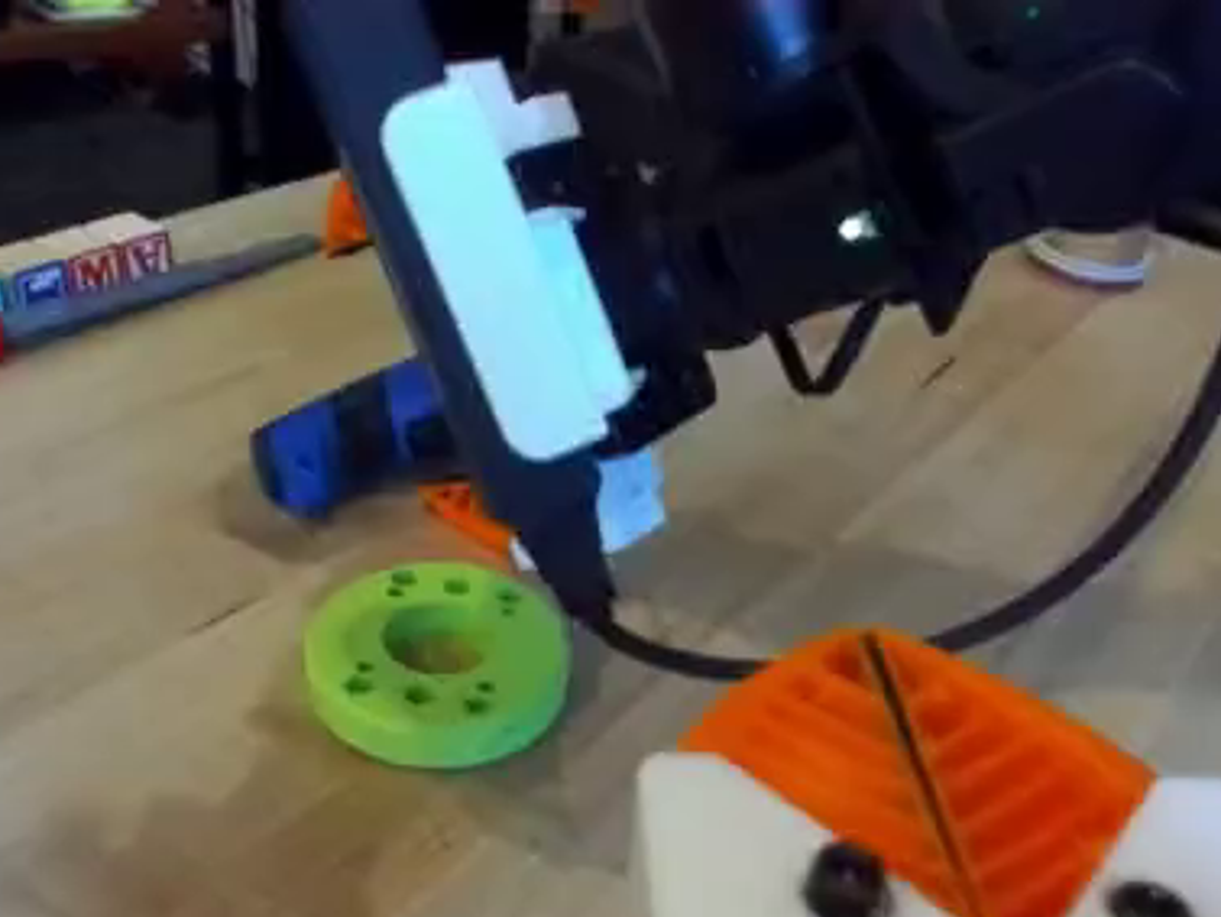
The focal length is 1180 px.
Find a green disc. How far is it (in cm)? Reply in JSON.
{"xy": [438, 646], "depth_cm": 41.7}
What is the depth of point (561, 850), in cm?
35.7
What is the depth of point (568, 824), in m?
0.36
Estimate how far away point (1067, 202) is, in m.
0.31
